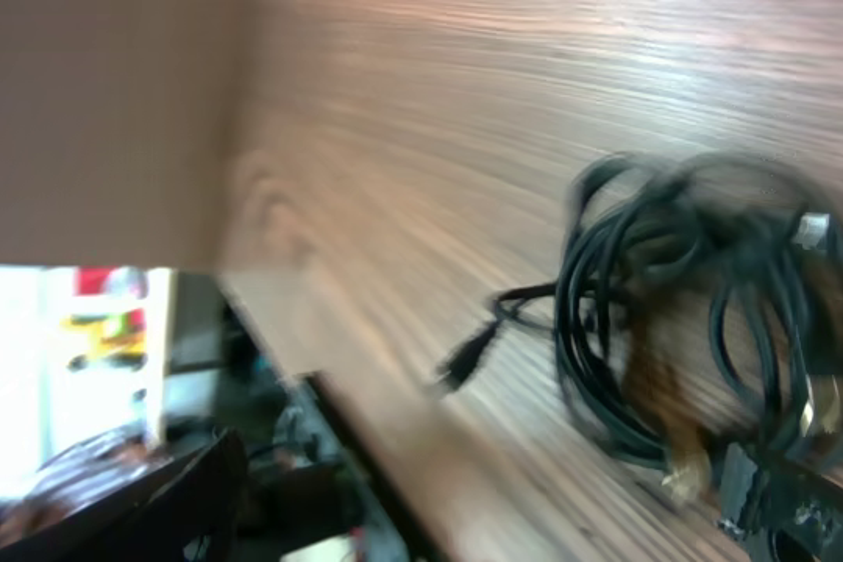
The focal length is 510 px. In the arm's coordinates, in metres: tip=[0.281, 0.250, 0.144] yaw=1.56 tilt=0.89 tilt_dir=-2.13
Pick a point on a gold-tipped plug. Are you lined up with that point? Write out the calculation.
Gold-tipped plug: pixel (825, 414)
Where the gripper would land if lowered straight down: (769, 366)
Offset right in the picture: about 0.020 m
Offset up in the picture: about -0.014 m
Picture right, in the arm's axes = (cos(yaw), sin(yaw)) = (cos(1.56), sin(1.56)) = (0.011, 1.000)
Picture up, in the arm's axes = (-sin(yaw), cos(yaw)) = (-1.000, 0.011)
Move = offset right * picture right + offset up * picture up = 0.020 * (0.011, 1.000) + (-0.014) * (-1.000, 0.011) = (0.014, 0.020) m
New position = tip + move = (0.281, 0.250) + (0.014, 0.020) = (0.295, 0.270) m
Length of the move = sqrt(0.014^2 + 0.020^2) = 0.024 m
Lined up (within 0.02 m)? 0.024 >= 0.02, so no
